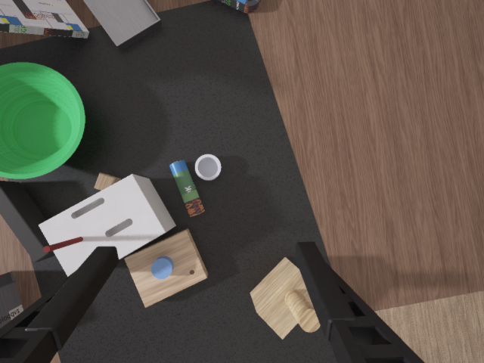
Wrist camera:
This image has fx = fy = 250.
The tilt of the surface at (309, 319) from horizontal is 0 deg.
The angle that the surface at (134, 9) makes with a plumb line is 90 deg.
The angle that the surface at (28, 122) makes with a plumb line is 90 deg.
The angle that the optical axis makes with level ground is 83 deg.
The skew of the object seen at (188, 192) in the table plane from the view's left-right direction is 68 deg.
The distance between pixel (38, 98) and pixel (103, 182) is 5 in.
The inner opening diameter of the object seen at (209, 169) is 1 in.
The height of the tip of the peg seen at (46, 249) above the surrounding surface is 2 in.
